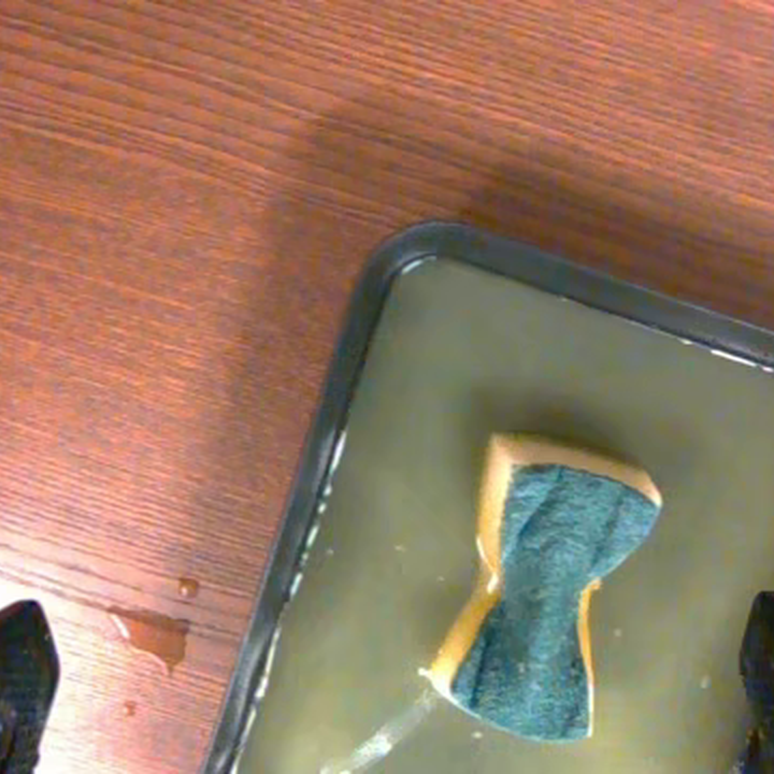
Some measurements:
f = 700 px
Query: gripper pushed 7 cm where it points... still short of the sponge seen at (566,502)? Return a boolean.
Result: True
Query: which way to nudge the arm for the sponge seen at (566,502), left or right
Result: right
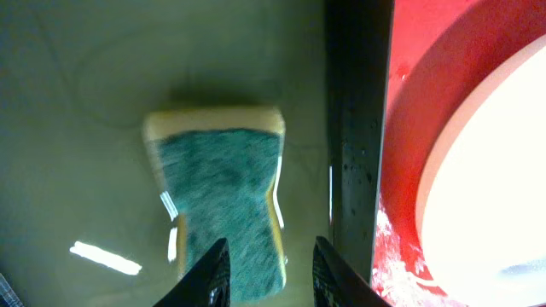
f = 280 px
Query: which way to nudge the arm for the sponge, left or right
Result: left
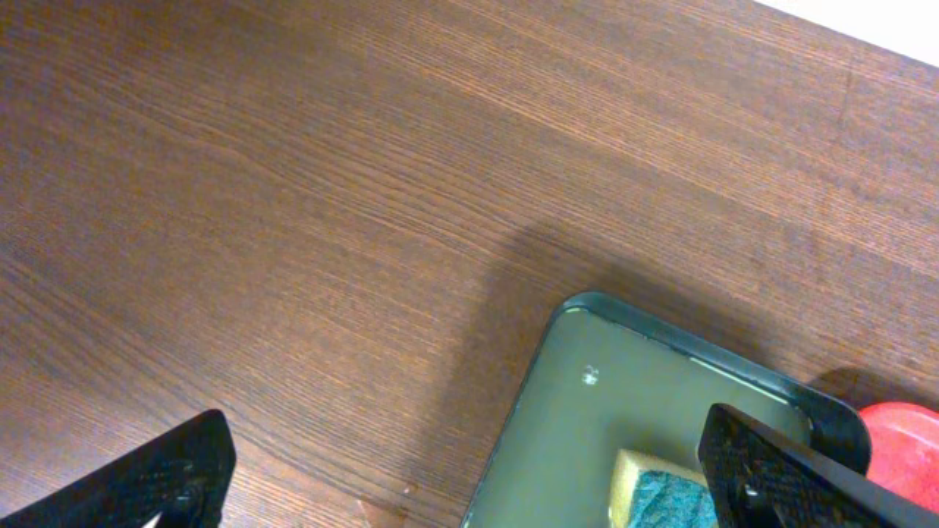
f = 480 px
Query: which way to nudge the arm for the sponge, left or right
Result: right
